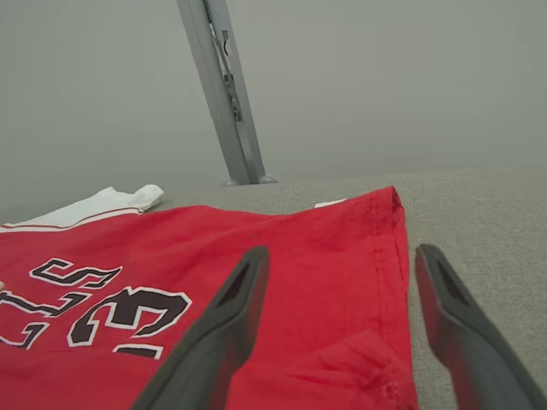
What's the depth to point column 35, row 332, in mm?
256 mm.
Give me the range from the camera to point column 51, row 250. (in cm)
33.0 cm.
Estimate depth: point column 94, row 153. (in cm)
78.4 cm.
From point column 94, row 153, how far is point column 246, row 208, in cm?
53.4 cm.
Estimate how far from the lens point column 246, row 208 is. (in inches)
14.7 in.
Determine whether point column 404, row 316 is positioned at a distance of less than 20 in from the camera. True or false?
True.
